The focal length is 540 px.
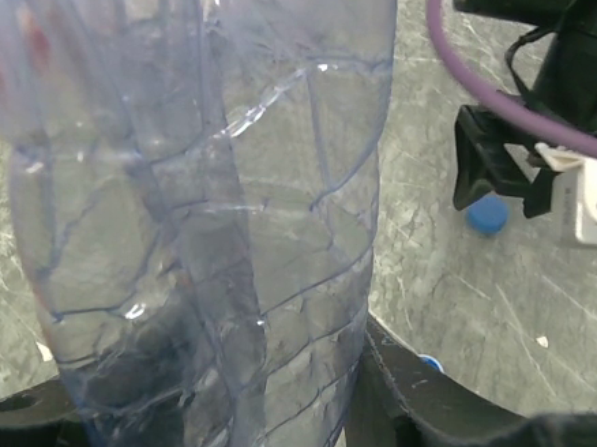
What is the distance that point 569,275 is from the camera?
1.445 ft

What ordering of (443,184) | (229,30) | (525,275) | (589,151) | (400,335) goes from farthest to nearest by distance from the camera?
(443,184), (525,275), (400,335), (589,151), (229,30)

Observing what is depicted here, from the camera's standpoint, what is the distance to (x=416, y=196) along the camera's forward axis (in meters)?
0.486

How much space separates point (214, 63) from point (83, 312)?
0.035m

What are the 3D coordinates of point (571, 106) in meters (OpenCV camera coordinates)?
(0.160, -0.068, 0.315)

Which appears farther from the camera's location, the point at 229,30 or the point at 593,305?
the point at 593,305

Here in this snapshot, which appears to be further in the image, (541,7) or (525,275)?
(525,275)

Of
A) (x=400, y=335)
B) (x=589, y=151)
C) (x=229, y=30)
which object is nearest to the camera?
(x=229, y=30)

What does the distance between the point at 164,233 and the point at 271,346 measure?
30 millimetres

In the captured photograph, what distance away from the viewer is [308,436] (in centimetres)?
10.1

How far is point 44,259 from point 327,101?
0.043 meters

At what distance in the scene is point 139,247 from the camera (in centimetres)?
6.7

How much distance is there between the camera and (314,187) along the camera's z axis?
0.270ft

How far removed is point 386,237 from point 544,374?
0.534 ft

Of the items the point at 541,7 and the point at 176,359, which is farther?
the point at 541,7

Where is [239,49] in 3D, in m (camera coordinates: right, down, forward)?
(-0.008, -0.022, 0.069)

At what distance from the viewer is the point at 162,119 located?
2.52 inches

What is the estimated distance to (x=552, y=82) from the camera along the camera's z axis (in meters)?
0.321

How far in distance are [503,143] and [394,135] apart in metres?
0.183

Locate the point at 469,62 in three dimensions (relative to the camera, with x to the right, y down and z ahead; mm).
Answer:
(183, -173, 580)

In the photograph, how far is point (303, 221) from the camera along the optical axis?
3.28 inches

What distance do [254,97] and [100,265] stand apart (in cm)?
3.0

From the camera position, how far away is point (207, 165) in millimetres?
70
